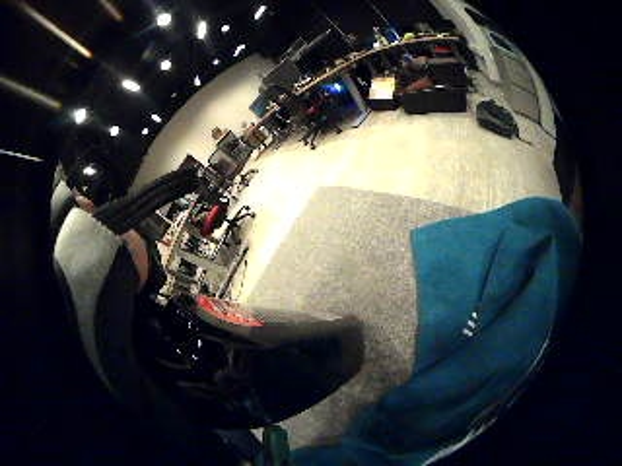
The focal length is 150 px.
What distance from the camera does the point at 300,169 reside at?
161.2cm

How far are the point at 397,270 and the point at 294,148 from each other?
232.5 centimetres

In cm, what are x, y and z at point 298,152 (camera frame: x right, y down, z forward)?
(-24.3, -100.8, 190.9)

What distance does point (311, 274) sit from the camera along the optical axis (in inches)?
7.10

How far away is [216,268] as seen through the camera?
4.382ft

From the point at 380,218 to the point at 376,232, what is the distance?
0.69 inches

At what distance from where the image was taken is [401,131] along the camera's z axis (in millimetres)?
955

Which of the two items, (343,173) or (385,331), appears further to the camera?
(343,173)

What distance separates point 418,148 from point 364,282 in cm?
108.0

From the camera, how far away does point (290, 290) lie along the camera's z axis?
0.614 ft

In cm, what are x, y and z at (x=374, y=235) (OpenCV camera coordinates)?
(6.5, 1.3, 15.6)

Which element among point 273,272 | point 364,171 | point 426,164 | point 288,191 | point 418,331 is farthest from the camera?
point 288,191

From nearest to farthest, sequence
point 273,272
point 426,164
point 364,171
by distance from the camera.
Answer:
point 273,272 → point 426,164 → point 364,171

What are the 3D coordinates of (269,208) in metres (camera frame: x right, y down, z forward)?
(-0.535, -0.182, 1.634)

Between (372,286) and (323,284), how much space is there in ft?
0.19

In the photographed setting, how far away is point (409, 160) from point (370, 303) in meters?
1.01

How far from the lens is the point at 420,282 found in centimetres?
10.1

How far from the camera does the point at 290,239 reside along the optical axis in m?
0.24

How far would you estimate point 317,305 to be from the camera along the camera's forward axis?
0.15m

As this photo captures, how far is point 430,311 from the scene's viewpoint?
83 mm

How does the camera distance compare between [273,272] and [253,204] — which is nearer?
[273,272]

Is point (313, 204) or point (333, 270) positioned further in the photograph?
point (313, 204)

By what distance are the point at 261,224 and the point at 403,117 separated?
1.81 meters
